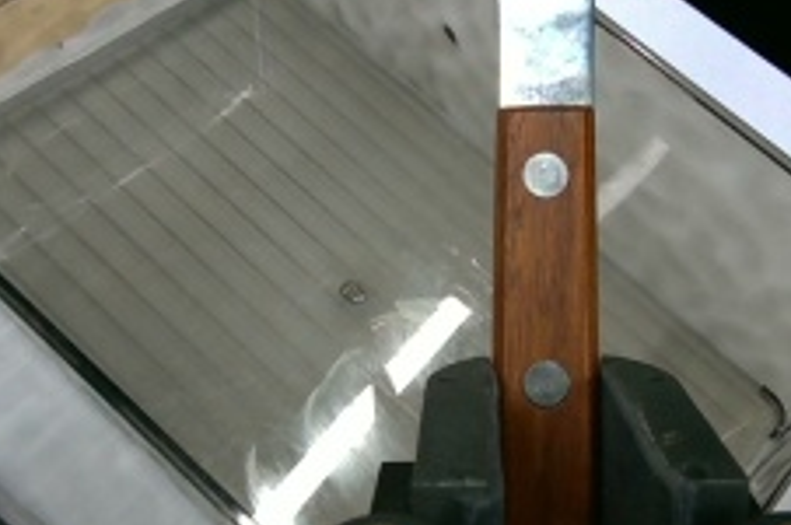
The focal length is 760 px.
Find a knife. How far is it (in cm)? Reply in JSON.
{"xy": [547, 358], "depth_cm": 8.9}
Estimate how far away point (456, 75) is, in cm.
25.3
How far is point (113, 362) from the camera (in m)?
0.217
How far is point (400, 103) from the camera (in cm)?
27.1
